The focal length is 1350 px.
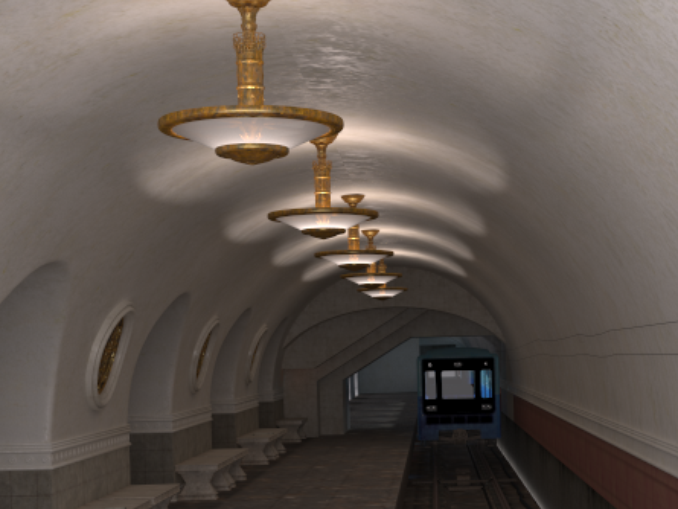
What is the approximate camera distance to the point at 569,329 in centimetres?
1661

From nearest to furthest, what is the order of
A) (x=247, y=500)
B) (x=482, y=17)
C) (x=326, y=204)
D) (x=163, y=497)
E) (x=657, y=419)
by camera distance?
(x=482, y=17)
(x=657, y=419)
(x=326, y=204)
(x=163, y=497)
(x=247, y=500)

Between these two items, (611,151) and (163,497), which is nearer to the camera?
(611,151)

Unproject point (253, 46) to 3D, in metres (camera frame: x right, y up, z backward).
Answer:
(-0.46, 1.12, -7.54)

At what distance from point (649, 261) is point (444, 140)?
2.86m

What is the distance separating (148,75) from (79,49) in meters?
1.10

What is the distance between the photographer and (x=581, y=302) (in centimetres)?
1421

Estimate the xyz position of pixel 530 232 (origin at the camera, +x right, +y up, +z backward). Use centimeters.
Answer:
(200, 23, -1401)

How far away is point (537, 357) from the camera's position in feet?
76.4

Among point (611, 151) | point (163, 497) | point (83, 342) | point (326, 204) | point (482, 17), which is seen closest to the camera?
point (482, 17)

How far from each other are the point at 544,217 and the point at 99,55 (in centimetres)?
533

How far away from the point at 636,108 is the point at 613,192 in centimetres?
213

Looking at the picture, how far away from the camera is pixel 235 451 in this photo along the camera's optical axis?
21414mm

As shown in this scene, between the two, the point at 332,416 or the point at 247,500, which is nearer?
the point at 247,500

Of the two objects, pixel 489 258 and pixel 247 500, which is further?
pixel 489 258

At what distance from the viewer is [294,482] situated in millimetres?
21280

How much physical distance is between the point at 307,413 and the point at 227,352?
850 centimetres

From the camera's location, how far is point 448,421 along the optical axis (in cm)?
3499

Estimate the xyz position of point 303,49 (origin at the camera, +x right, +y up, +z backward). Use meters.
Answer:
(-0.22, 1.34, -9.06)

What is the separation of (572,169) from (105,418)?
754cm

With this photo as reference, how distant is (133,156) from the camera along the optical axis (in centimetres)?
1095

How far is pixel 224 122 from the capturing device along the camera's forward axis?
23.5ft

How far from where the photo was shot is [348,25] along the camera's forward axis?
8.29 meters
